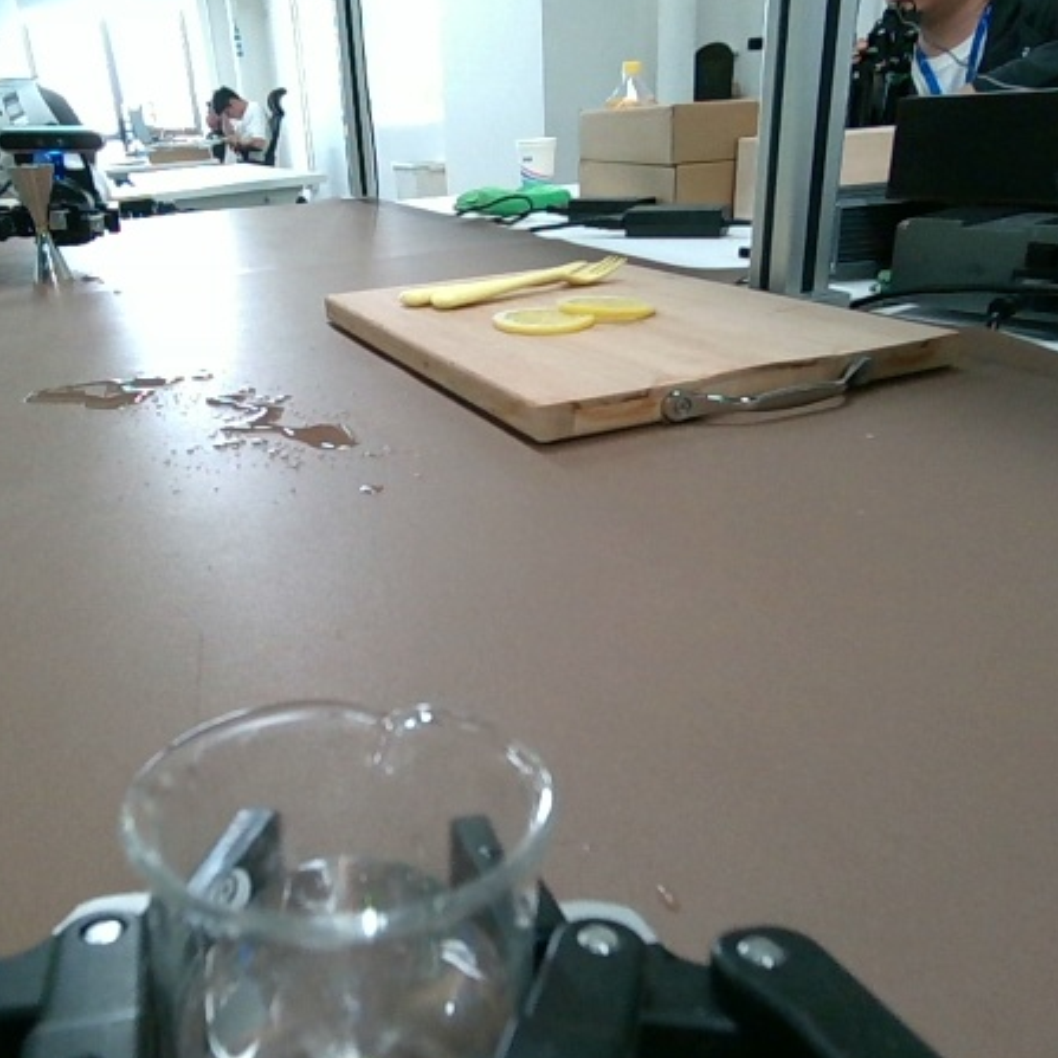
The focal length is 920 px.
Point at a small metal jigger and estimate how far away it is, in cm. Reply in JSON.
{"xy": [31, 178], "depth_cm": 91.5}
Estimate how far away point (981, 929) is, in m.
0.156
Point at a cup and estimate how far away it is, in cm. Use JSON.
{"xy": [337, 853], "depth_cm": 13.9}
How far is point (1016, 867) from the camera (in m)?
0.168
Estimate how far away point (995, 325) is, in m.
0.530
